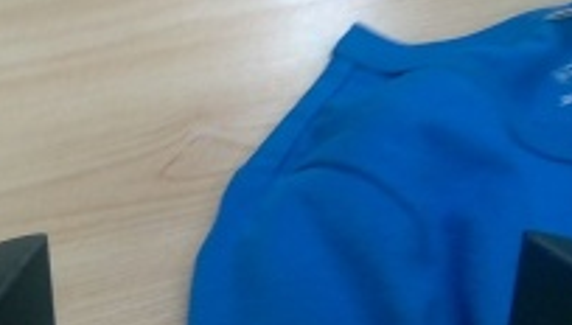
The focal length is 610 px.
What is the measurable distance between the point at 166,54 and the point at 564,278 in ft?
0.489

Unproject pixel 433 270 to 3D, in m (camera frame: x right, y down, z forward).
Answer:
(0.032, 0.024, 0.138)

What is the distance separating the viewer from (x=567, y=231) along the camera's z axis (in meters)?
0.174

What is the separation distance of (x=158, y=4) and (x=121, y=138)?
65mm

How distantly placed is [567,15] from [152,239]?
0.170 metres

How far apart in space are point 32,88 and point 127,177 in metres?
0.047

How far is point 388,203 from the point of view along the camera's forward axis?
144 millimetres

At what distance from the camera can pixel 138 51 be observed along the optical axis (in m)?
0.202

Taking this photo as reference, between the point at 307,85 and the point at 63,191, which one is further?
the point at 307,85

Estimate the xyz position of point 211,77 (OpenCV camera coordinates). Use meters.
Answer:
(-0.025, -0.027, 0.200)

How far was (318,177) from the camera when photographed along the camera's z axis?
0.480 feet

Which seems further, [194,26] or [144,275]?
[194,26]

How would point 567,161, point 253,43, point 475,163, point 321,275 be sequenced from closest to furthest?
point 321,275 → point 475,163 → point 567,161 → point 253,43

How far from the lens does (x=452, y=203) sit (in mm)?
151

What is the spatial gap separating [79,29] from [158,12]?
2.8 cm

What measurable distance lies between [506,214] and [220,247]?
0.070 m

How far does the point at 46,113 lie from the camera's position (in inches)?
7.05

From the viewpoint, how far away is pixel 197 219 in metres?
0.163

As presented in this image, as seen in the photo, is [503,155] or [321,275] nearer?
[321,275]

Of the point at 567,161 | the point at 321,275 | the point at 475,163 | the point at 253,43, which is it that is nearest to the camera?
the point at 321,275

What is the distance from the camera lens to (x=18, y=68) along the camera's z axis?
0.620 feet

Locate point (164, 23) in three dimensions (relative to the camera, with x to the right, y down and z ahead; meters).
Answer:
(-0.043, -0.048, 0.213)

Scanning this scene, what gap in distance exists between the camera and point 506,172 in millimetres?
164
